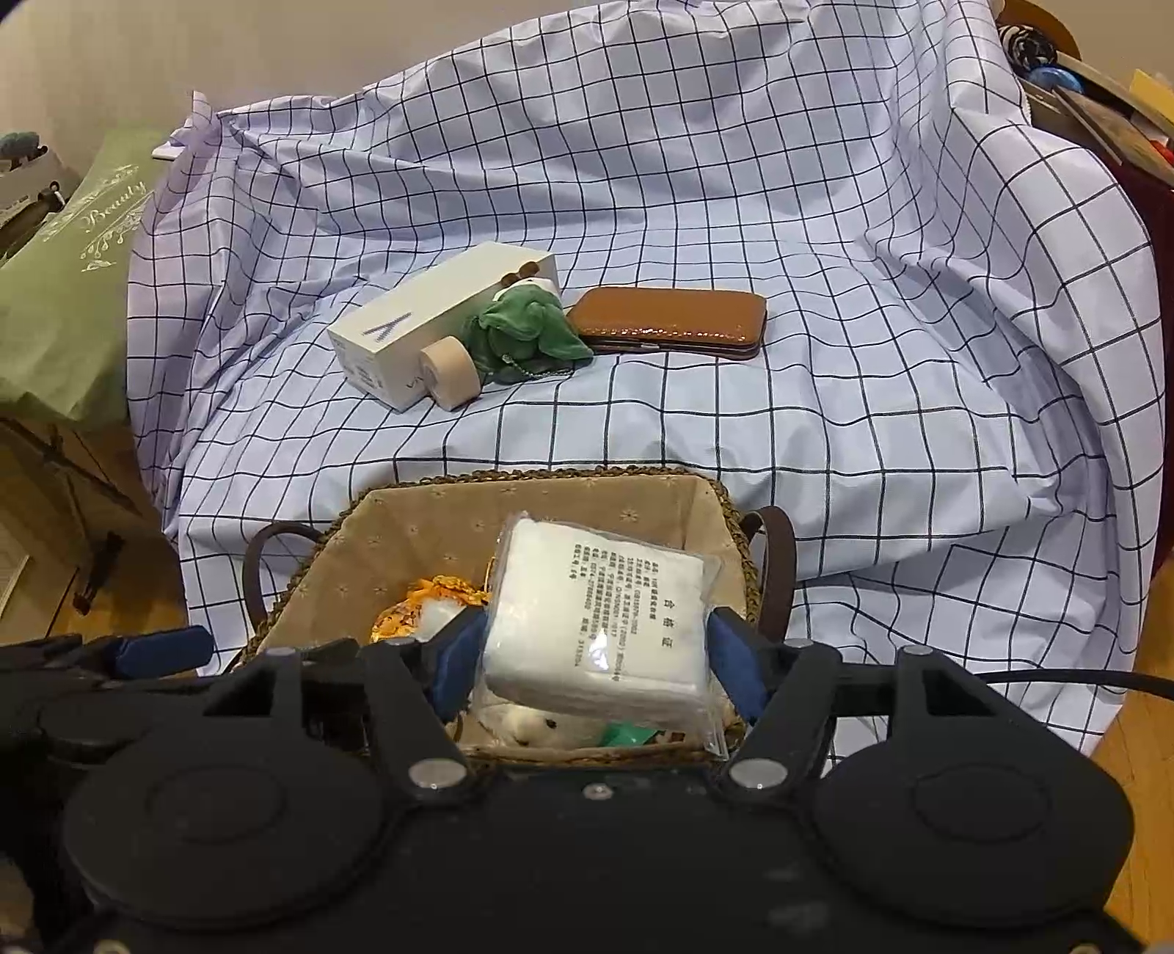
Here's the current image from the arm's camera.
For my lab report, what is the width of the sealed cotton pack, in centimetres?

5

